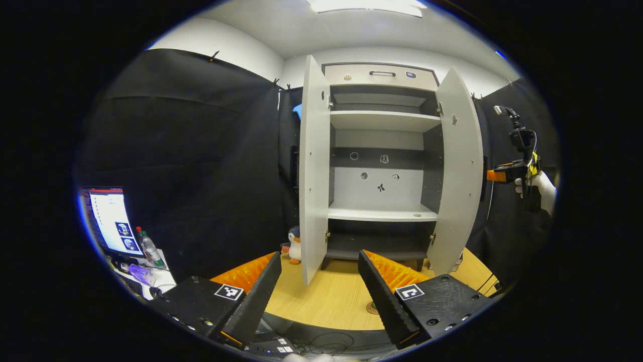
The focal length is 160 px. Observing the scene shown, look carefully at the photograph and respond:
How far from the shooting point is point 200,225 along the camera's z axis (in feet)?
2.25

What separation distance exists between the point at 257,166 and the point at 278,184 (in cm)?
26.2

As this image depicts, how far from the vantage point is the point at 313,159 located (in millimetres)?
412

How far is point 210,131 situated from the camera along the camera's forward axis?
2.310 ft

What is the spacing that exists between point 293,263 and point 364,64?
113.7 cm

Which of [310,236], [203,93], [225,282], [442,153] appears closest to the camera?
[225,282]

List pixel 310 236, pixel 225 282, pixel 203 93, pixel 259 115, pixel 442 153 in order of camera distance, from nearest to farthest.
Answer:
1. pixel 225 282
2. pixel 310 236
3. pixel 442 153
4. pixel 203 93
5. pixel 259 115

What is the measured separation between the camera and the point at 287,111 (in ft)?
3.93

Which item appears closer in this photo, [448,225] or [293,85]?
[448,225]

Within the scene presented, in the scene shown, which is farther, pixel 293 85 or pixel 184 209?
pixel 293 85

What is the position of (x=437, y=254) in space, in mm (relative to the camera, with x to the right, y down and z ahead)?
(451, 313, 430)

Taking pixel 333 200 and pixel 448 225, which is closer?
pixel 448 225

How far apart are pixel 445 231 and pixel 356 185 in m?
0.52

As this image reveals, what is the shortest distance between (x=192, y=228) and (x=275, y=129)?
983 millimetres

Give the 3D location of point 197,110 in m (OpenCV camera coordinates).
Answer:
(-0.658, -0.434, 0.593)

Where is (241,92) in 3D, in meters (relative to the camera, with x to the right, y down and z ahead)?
(-0.521, -0.682, 0.827)

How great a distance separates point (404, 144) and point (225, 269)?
140.7 cm

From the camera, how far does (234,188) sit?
896 mm

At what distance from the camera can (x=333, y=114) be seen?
0.60 m

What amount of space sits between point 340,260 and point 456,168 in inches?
27.88

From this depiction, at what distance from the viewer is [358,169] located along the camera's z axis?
0.83 metres

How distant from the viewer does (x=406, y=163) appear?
2.517 feet

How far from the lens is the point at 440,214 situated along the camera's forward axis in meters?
0.49
